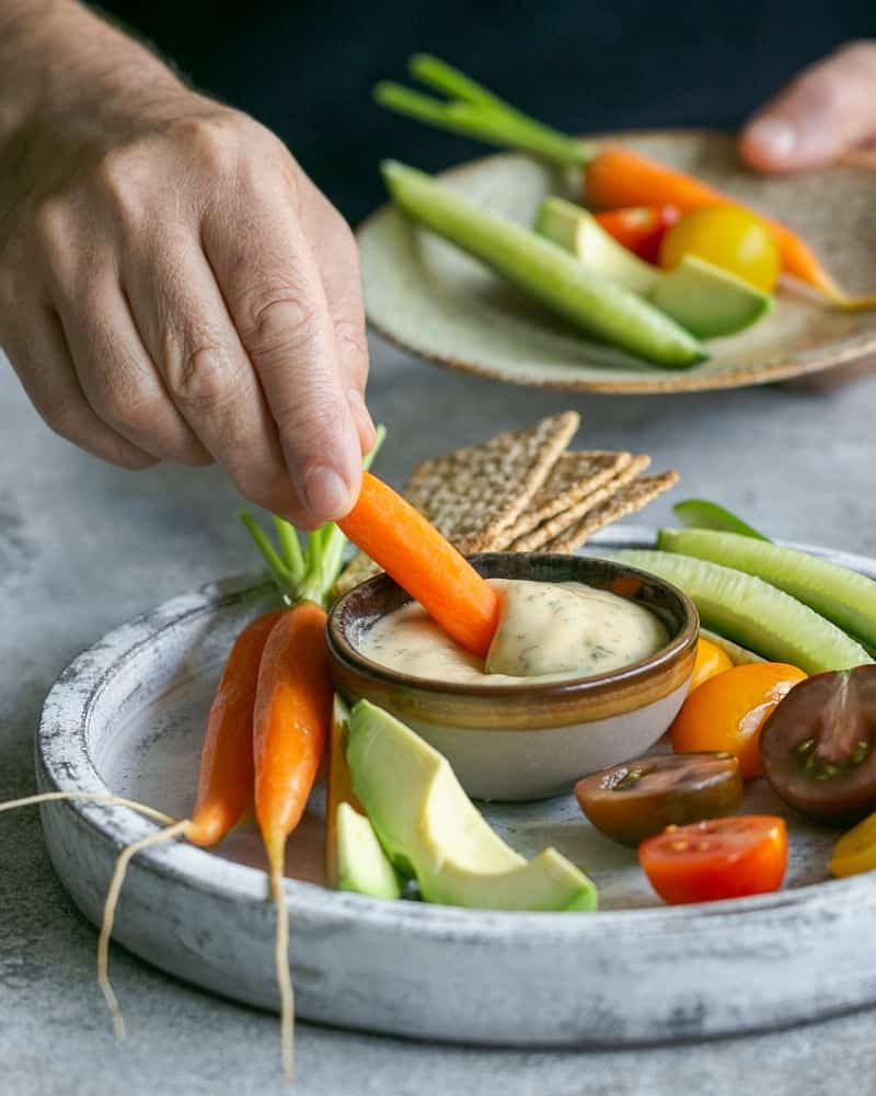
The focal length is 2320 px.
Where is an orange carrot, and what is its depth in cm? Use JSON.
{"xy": [289, 760], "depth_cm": 54.8}
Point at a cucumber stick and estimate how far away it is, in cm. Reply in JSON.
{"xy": [544, 270], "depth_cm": 89.2}
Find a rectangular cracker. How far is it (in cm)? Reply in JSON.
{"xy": [488, 481], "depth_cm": 69.5}
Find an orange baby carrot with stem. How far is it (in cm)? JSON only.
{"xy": [212, 780], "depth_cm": 54.9}
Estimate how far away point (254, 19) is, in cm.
104.8
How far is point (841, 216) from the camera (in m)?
0.98
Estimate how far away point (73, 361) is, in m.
0.61
